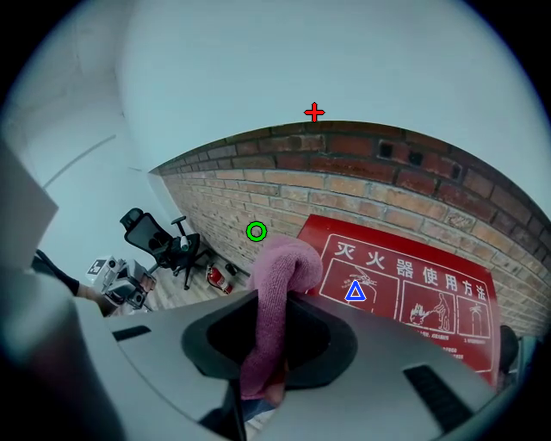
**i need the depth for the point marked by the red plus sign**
17.1 cm.

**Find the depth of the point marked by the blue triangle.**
11.2 cm.

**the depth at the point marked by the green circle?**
79.4 cm.

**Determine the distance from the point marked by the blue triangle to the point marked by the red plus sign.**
26.1 cm.

